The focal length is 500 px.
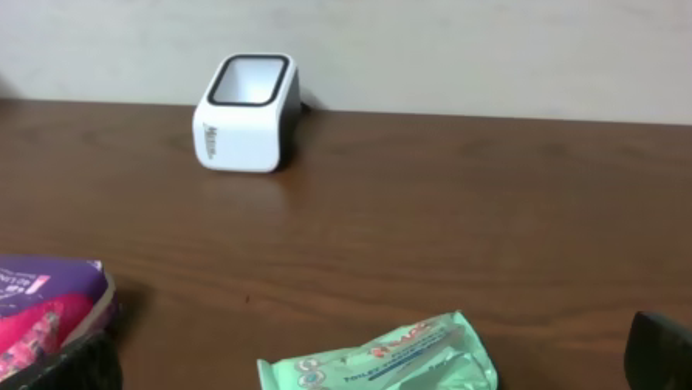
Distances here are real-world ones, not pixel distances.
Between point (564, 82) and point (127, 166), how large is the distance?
0.483 m

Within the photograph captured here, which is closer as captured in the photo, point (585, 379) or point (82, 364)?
point (82, 364)

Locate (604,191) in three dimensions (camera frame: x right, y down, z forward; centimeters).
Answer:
(23.2, -0.3, 44.2)

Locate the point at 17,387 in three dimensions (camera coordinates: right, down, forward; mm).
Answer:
(-47, 28, 73)

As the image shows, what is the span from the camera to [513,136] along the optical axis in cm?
54.2

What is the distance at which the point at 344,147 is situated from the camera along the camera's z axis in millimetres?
540

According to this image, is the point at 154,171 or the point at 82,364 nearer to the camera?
the point at 82,364

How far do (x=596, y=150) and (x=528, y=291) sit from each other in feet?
0.794

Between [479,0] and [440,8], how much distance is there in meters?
0.042

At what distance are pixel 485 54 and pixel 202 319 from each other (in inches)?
16.17

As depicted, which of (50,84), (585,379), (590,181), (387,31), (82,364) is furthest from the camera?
(50,84)

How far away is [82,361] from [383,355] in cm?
20.7

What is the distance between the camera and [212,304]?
0.348 m

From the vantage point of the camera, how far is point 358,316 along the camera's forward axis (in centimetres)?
33.2

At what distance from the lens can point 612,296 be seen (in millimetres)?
333

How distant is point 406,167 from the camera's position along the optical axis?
497mm

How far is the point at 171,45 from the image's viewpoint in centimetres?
63.0

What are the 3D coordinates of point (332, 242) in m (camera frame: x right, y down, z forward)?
(-0.011, 0.037, 0.401)

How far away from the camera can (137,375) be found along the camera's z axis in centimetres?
30.1

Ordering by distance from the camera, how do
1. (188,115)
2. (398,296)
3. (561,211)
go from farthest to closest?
(188,115)
(561,211)
(398,296)

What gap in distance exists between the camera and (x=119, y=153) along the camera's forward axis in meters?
0.555

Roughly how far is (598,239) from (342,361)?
0.764 feet

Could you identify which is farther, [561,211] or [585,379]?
[561,211]
